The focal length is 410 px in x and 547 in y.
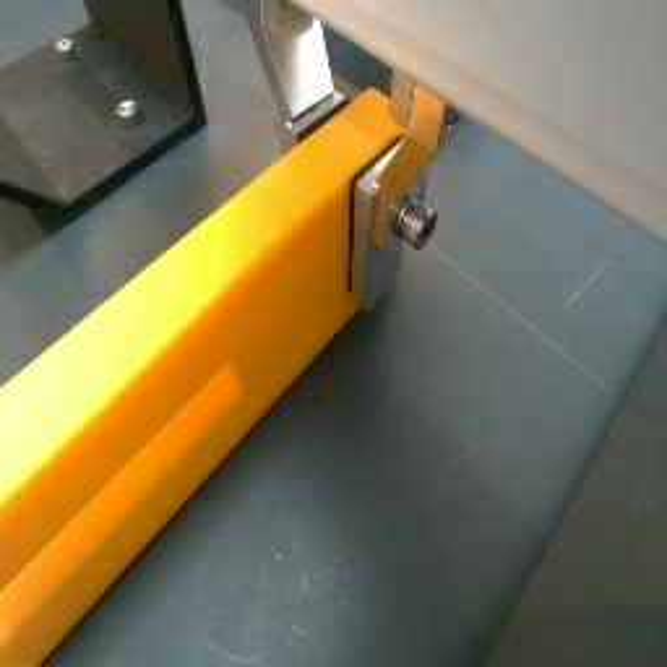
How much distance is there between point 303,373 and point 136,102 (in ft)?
0.515

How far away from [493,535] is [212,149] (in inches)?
7.13

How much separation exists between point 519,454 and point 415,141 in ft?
0.266

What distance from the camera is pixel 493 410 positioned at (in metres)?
0.138

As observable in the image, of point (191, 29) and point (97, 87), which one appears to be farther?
point (191, 29)

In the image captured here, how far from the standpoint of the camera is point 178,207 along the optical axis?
0.189 metres

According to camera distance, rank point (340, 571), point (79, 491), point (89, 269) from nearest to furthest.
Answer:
1. point (79, 491)
2. point (340, 571)
3. point (89, 269)

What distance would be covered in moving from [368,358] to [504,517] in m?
0.058

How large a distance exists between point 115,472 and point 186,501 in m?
0.030

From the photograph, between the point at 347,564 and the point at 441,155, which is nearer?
the point at 347,564

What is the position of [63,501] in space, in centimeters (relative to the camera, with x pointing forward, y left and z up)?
(9.4, 6.1, -2.9)

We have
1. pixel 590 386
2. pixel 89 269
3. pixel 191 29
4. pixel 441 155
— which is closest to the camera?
pixel 590 386

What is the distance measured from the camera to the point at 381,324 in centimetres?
15.5

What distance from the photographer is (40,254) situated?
0.178m

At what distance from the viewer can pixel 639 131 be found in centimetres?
5.5

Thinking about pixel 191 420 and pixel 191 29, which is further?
pixel 191 29

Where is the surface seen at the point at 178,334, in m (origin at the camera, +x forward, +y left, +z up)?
(0.100, 0.036, 0.000)

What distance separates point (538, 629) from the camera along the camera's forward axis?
0.096 meters

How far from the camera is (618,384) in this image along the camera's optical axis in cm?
14.0

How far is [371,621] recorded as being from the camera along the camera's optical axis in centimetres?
11.1

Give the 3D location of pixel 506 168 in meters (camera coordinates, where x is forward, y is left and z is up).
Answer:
(0.194, -0.087, 0.060)

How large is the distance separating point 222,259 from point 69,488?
0.055 meters

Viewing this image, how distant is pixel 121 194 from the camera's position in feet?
0.639
